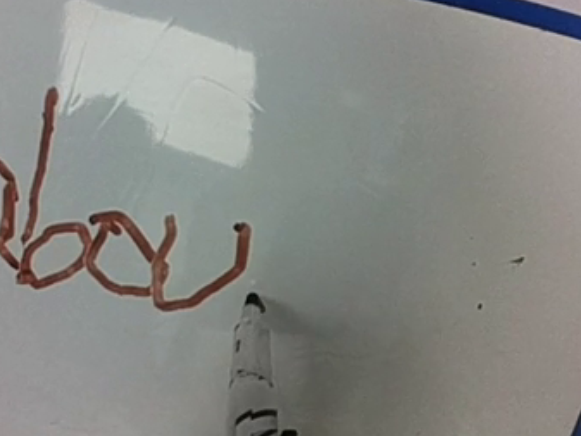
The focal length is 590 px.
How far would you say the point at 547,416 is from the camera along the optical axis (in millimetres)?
155

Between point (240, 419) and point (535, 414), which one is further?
point (535, 414)

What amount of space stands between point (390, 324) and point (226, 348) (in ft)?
0.139

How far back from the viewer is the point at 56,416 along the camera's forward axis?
157 mm

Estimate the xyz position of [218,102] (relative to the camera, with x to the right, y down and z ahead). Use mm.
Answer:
(-17, -27, 135)

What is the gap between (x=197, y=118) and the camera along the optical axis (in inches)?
5.36

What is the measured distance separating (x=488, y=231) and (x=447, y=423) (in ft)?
0.180

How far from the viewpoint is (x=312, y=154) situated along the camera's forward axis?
5.44 inches

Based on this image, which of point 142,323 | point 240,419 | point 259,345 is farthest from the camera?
point 142,323

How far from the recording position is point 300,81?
134 millimetres

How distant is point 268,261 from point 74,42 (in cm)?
7.1

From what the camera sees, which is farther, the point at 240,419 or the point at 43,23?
the point at 43,23

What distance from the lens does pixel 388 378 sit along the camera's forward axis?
15.2cm

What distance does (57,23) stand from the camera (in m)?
0.130

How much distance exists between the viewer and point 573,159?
0.137 metres

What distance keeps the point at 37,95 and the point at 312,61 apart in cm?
6.8

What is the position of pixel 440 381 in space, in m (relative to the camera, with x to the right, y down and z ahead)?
(0.040, 0.044, 0.152)

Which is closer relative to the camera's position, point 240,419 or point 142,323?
point 240,419

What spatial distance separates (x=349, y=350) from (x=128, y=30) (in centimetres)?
9.6

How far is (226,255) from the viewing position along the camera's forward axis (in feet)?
0.474

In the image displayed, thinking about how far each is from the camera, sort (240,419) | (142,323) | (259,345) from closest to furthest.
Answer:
(240,419)
(259,345)
(142,323)

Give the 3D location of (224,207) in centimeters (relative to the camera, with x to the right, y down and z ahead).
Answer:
(-1.6, -0.2, 14.1)
